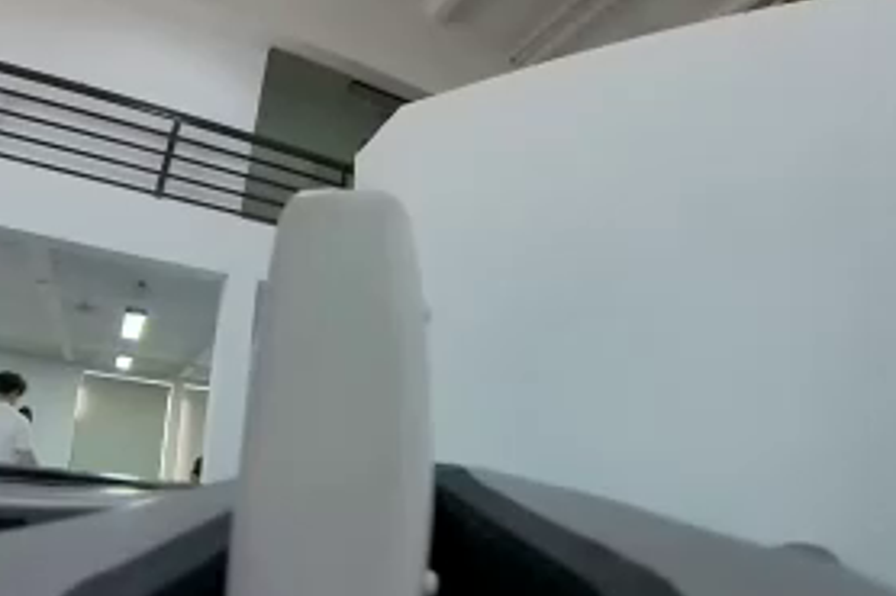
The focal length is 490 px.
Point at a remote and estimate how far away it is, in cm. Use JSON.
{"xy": [320, 436], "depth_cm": 7.4}
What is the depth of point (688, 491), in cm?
123.0
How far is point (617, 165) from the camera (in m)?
1.781
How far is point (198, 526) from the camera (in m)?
0.071
